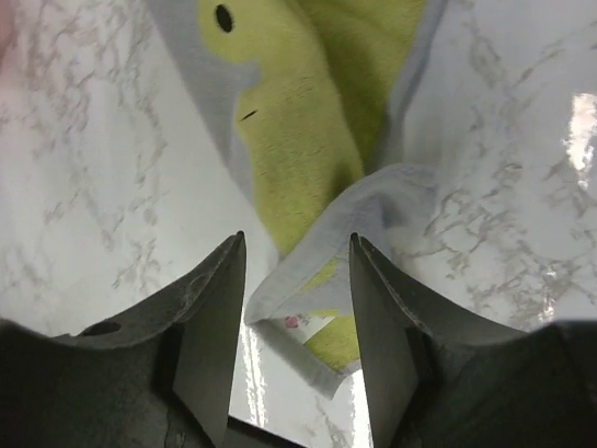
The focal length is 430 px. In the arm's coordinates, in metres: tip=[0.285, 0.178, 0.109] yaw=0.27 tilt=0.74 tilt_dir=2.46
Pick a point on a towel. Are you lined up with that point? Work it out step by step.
Towel: pixel (297, 26)
Spot straight below the gripper: (339, 212)
Offset right in the image ~ -0.031 m
Offset up in the image ~ 0.077 m
Image right, in the arm's axes = (cos(yaw), sin(yaw)) = (cos(0.27), sin(0.27)) = (0.964, 0.267)
Image up, in the arm's axes = (-sin(yaw), cos(yaw)) = (-0.267, 0.964)
Move = offset right * image right + offset up * image up = -0.031 * (0.964, 0.267) + 0.077 * (-0.267, 0.964) = (-0.050, 0.066) m
Target = tip + move = (0.285, 0.178) + (-0.050, 0.066) = (0.235, 0.244) m
Distance to move = sqrt((-0.050)**2 + 0.066**2) = 0.083 m
Lined up (within 0.02 m)? 0.083 >= 0.02, so no
